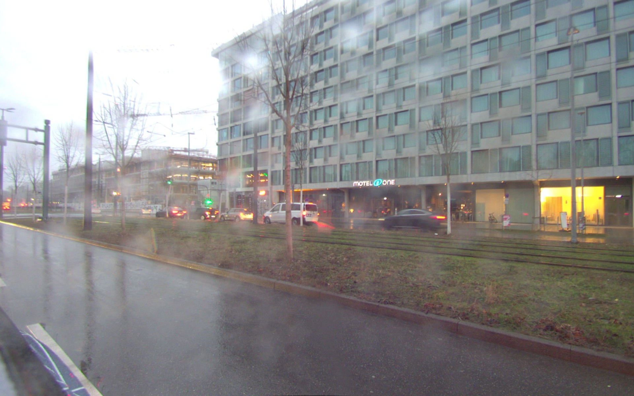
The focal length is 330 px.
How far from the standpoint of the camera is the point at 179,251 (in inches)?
361

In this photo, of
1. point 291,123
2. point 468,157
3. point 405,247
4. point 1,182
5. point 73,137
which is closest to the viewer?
point 291,123

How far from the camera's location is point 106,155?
1378 cm

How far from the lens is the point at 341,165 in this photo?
1825 inches

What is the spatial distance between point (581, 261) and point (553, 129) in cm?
2876

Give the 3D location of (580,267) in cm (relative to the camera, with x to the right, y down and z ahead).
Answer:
(563, 144, 691)

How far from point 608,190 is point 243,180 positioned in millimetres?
53277

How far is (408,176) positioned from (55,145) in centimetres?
3331

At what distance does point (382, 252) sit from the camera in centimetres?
898

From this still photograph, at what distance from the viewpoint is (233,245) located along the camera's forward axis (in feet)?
36.0

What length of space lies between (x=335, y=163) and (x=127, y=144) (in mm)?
34430

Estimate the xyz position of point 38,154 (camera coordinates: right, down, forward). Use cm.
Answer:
(-2304, -346, 2776)

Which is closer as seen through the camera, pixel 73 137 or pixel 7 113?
pixel 73 137

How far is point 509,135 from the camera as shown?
32.6 meters

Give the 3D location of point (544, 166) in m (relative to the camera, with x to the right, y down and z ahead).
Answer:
(21.69, -2.81, 30.81)

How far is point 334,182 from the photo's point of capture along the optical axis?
4696cm

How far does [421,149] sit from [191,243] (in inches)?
1299

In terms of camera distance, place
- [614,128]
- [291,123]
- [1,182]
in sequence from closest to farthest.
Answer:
[291,123] → [614,128] → [1,182]

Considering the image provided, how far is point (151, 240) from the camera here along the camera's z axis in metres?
13.0

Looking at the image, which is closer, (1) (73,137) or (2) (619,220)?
(1) (73,137)

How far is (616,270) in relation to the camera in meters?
6.56

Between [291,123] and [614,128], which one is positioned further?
[614,128]

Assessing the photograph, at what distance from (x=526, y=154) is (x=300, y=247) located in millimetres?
30346
